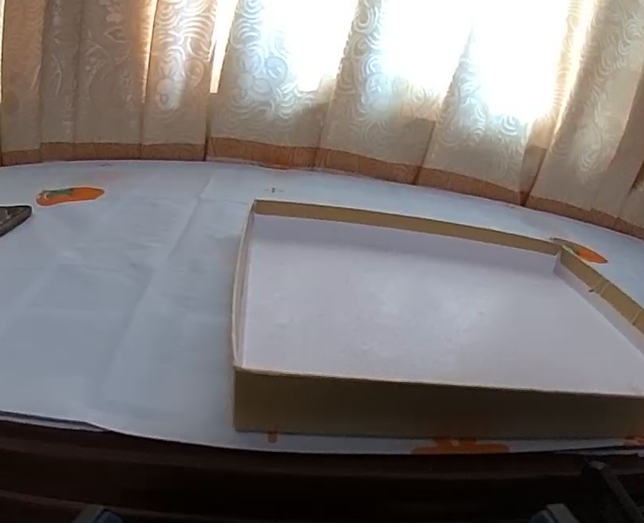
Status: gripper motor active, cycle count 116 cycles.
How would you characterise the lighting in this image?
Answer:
Strong backlighting overexposes part of the background near the top.
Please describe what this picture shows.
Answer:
A shallow, open, empty box with a pale interior and tan sides rests on a white cloth with orange designs, in front of patterned curtains lit from behind.
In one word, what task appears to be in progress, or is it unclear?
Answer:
Unclear
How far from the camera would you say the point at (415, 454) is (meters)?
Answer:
0.164
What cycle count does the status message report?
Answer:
116 cycles
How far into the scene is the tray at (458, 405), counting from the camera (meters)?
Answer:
0.166
